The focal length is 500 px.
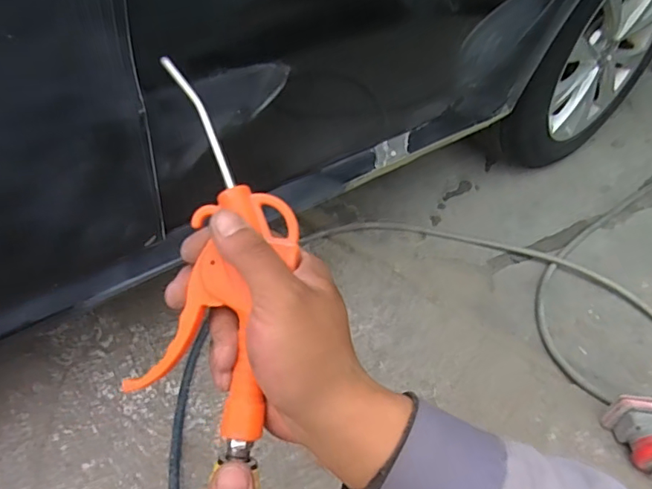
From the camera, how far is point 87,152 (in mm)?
444

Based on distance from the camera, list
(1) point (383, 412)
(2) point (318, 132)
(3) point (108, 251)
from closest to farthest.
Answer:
1. (1) point (383, 412)
2. (3) point (108, 251)
3. (2) point (318, 132)

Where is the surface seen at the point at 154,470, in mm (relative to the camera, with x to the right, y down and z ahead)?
(-241, 316, 693)

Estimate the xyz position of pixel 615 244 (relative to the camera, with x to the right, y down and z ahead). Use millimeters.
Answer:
(662, -1, 1180)

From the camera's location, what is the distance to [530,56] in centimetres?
91.9

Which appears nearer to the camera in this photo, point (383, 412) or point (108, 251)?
point (383, 412)

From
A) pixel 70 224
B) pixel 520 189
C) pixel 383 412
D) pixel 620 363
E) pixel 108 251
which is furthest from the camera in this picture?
pixel 520 189

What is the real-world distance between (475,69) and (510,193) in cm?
55.9

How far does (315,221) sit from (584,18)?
2.207ft

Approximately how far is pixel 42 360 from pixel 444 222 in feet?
2.873

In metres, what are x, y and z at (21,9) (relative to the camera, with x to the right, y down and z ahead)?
(-0.217, -0.168, 0.349)

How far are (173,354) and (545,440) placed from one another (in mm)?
717

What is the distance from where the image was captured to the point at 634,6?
1.152m

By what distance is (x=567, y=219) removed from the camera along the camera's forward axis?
125.7 centimetres

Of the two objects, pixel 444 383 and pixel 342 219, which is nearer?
pixel 444 383

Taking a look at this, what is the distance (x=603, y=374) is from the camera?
3.054 feet

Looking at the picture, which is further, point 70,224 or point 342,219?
point 342,219

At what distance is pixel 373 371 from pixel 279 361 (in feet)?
2.136

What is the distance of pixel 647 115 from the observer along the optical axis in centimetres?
165.7

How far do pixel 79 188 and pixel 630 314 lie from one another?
101.9cm

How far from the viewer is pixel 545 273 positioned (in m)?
1.095

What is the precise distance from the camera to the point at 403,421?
0.259 m

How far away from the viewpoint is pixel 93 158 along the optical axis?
45.2 cm
